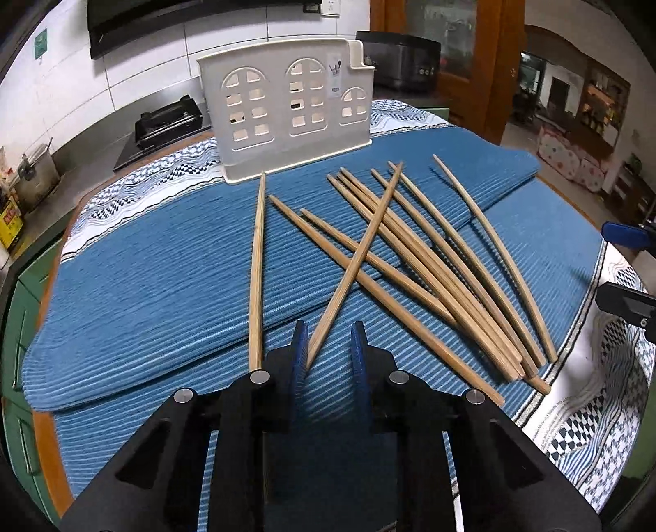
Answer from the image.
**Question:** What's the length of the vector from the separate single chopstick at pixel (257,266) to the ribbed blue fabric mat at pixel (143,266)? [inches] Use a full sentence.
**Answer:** The distance of the separate single chopstick at pixel (257,266) from the ribbed blue fabric mat at pixel (143,266) is about 4.6 in.

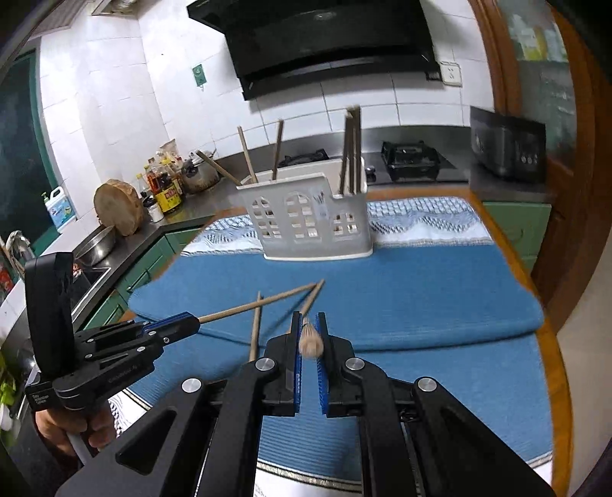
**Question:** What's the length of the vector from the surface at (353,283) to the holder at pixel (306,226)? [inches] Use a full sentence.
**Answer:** The distance of the surface at (353,283) from the holder at pixel (306,226) is about 4.3 in.

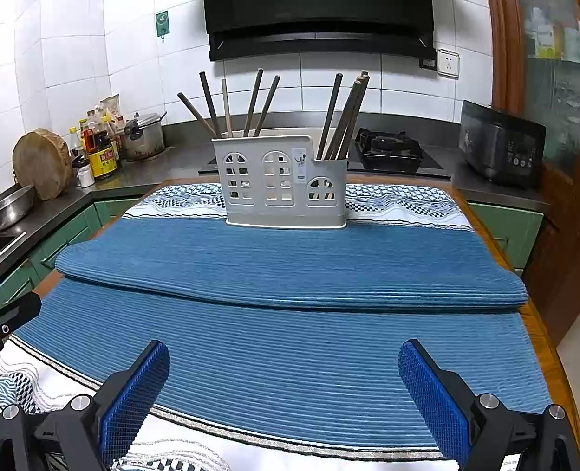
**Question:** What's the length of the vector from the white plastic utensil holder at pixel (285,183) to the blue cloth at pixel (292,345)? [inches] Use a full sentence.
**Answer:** The distance of the white plastic utensil holder at pixel (285,183) from the blue cloth at pixel (292,345) is about 9.1 in.

